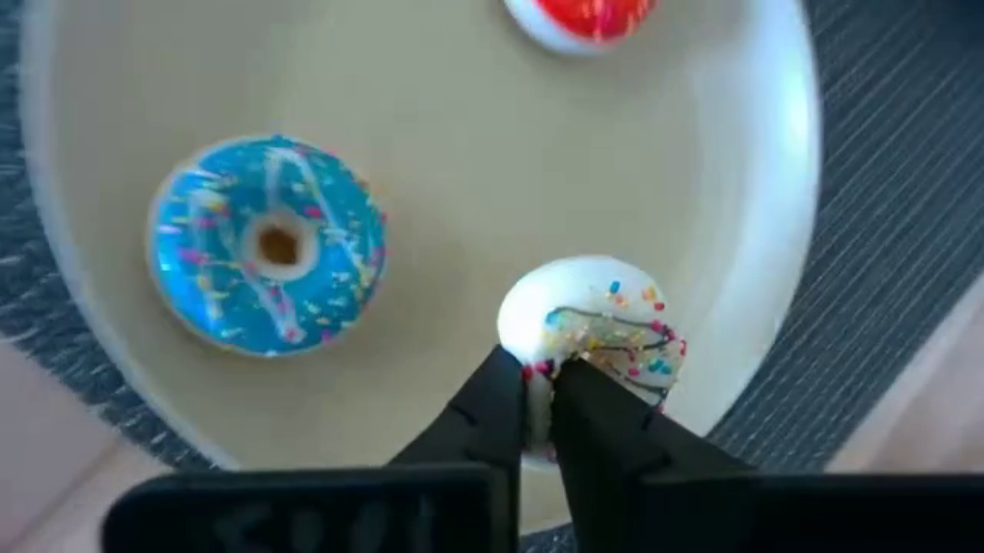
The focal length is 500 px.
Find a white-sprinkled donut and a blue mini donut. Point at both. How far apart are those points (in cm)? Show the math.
White-sprinkled donut: pixel (581, 309), depth ≈ 9.9 cm
Blue mini donut: pixel (268, 237), depth ≈ 10.8 cm
Offset across the image ≈ 6.8 cm
Depth offset = 10.8 - 9.9 = 0.9 cm
Total distance = √(offset across the image² + depth offset²) = √(6.8² + 0.9²) = 6.9 cm
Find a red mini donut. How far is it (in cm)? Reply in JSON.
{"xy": [575, 25], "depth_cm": 13.5}
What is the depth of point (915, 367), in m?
0.266
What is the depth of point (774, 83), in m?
0.168
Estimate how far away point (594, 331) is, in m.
0.099
